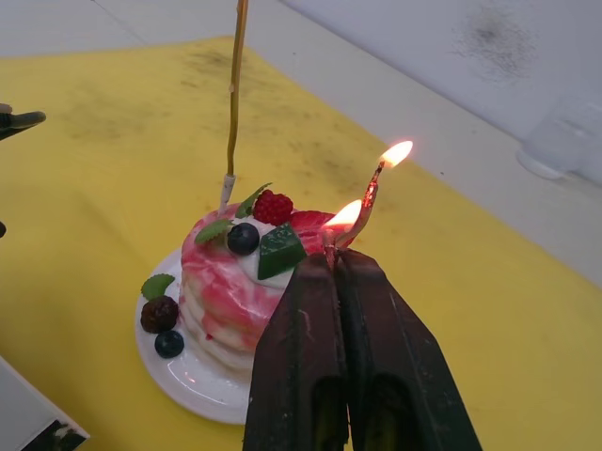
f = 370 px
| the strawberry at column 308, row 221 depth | 0.177 m |
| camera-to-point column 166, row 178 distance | 0.294 m |
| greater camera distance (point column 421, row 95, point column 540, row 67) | point column 421, row 95 |
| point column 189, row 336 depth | 0.186 m |
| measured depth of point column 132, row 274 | 0.225 m |
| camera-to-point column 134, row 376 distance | 0.186 m |
